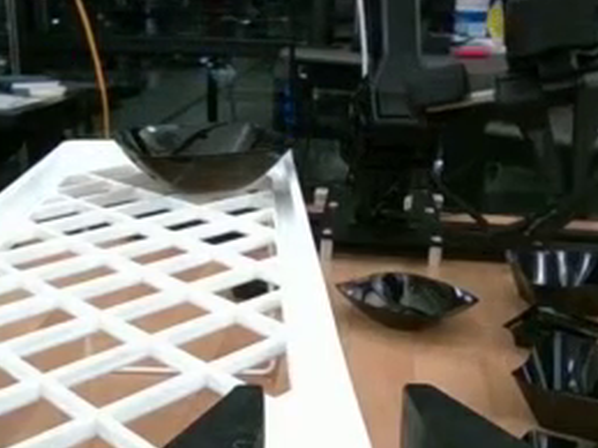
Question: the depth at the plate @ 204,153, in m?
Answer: About 0.374 metres.

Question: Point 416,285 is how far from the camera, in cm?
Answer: About 62.5 centimetres.

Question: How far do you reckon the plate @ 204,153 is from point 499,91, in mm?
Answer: About 221 millimetres.

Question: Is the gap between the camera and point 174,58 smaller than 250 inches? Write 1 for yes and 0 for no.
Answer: 1

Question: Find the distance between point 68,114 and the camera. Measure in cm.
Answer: About 213.5 centimetres.

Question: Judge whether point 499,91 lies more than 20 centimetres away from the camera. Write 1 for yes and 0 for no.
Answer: 1

